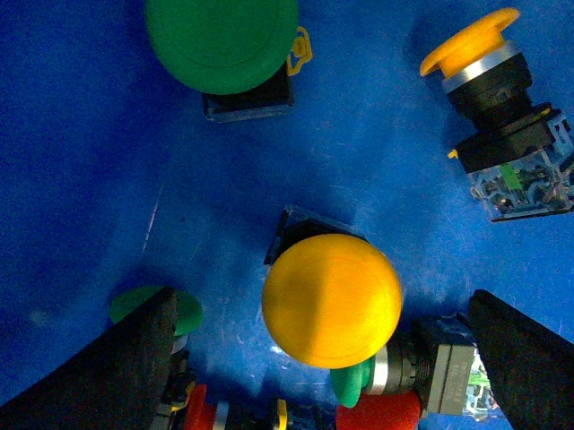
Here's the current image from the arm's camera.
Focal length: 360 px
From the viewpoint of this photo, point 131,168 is 15 cm away.
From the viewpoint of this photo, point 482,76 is 13 cm away.
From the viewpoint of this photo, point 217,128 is 16 cm away.
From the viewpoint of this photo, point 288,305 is 10 cm away.
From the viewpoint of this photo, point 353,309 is 9 cm away.
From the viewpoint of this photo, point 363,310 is 9 cm away.
